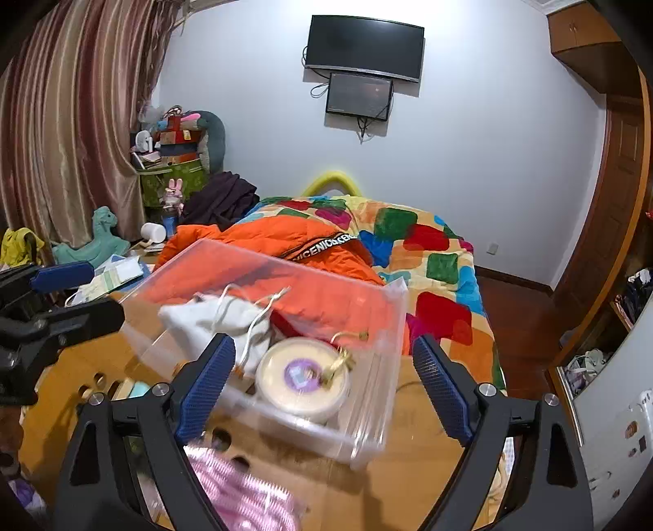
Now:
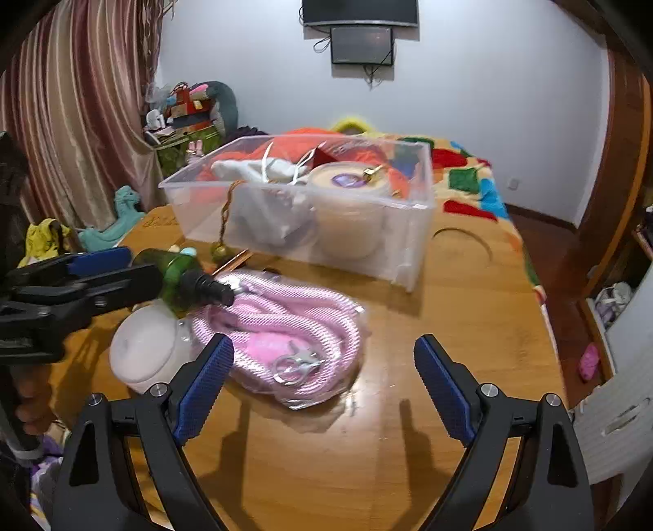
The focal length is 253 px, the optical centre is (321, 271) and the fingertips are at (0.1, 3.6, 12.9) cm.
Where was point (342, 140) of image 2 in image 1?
[309, 285]
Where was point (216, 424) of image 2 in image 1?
out of view
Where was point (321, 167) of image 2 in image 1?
[276, 346]
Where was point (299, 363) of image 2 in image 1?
out of view
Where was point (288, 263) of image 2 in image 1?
[239, 426]
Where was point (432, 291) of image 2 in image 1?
[377, 468]
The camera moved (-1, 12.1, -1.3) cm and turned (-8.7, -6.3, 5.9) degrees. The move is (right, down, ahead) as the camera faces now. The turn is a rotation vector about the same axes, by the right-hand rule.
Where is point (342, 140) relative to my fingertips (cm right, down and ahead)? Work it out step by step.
In image 1: (309, 285)
Lens distortion: too large to triangulate
Estimated depth ≈ 27.6 cm
Right of the camera ≈ 2.5 cm
Down from the camera ≈ -15.8 cm
From the fingertips = (right, down, depth) - fingertips = (2.5, -15.8, 27.6) - (0.1, 3.6, 12.9) = (2.4, -19.4, 14.7) cm
Between the fingers? no
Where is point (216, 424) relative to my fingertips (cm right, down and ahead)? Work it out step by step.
In image 1: out of view, so can't triangulate
Estimated depth ≈ 12.4 cm
Right of the camera ≈ -6.4 cm
Down from the camera ≈ 9.3 cm
From the fingertips = (right, down, depth) - fingertips = (-6.4, 9.3, 12.4) - (0.1, 3.6, 12.9) = (-6.5, 5.7, -0.5) cm
Between the fingers? no
